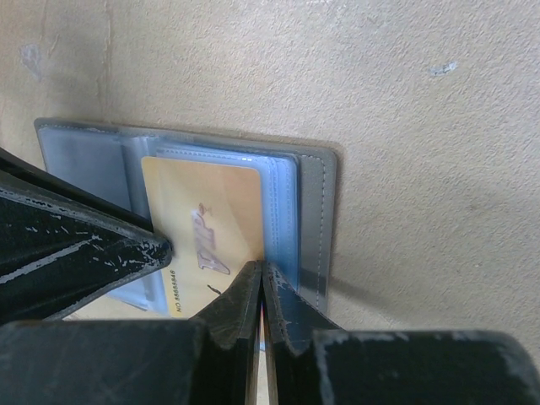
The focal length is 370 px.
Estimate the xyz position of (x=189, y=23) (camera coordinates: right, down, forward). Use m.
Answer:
(-0.030, -0.067, 0.138)

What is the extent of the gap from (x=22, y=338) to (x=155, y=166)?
0.127 m

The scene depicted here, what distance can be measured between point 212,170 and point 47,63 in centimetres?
10.9

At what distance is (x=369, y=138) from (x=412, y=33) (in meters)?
0.033

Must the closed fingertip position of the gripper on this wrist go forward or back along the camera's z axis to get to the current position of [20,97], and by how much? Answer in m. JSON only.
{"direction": "forward", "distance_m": 0.048}

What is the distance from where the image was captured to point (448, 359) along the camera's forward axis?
0.031 meters

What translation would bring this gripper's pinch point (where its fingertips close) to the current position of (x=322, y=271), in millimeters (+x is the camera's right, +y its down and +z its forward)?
(25, 0, 1)

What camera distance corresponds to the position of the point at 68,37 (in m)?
0.166

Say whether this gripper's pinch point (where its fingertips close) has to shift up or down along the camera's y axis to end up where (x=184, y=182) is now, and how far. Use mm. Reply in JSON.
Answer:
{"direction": "up", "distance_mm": 36}

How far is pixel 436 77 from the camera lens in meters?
0.109

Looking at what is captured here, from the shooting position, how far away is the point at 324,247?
0.145 m

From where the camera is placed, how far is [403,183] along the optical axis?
0.406 feet

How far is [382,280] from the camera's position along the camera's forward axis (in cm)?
14.0

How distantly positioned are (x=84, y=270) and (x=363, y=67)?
0.127m

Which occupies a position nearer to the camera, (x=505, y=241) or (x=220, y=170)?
(x=505, y=241)

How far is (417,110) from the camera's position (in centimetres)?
11.4

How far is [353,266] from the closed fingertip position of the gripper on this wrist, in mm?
36

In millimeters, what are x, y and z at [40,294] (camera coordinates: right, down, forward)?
(-86, 35, 135)

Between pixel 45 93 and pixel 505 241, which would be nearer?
pixel 505 241

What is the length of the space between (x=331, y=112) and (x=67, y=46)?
5.09 inches

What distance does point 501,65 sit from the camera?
10.1 centimetres

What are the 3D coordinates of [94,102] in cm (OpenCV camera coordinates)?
(-8.3, -4.7, 17.3)

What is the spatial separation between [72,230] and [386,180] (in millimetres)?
116

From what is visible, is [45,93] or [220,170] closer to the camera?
[220,170]

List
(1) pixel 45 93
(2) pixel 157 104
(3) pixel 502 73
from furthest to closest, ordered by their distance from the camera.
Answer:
(1) pixel 45 93 → (2) pixel 157 104 → (3) pixel 502 73

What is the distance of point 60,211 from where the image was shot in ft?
0.418

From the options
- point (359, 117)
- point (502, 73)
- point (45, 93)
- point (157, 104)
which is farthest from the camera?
point (45, 93)
